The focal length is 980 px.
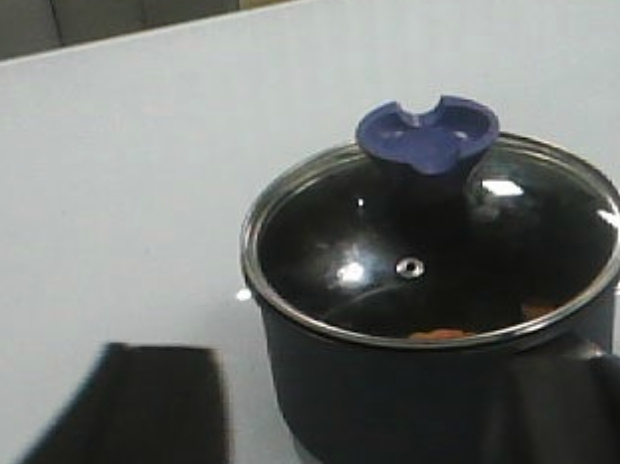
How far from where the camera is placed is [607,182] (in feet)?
1.454

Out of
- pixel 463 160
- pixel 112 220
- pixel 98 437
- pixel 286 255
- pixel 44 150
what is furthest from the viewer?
pixel 44 150

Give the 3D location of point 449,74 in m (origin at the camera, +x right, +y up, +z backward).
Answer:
(0.112, 0.126, -0.774)

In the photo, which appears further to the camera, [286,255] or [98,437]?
[286,255]

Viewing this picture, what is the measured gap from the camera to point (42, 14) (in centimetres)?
135.8

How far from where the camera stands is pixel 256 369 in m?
0.502

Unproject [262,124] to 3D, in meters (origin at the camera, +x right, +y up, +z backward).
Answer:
(-0.036, 0.081, -0.736)

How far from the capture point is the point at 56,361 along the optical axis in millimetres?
531

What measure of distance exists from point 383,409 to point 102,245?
28.2cm

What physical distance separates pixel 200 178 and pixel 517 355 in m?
0.356

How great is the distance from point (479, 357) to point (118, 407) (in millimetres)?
280

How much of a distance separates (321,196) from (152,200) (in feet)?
0.703

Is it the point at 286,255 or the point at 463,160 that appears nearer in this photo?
the point at 463,160

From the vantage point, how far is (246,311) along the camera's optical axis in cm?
54.3

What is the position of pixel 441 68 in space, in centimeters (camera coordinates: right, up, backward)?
(10.7, 13.3, -78.6)

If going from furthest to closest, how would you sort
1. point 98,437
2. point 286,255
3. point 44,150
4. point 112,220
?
point 44,150 → point 112,220 → point 286,255 → point 98,437

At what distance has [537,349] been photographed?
1.222 ft

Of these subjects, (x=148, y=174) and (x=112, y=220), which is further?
(x=148, y=174)

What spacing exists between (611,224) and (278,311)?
0.490ft

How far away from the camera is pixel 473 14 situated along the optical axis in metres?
0.876

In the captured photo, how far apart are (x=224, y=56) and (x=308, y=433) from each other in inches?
19.08

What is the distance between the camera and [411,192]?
16.03 inches

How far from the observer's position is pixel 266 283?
409 millimetres
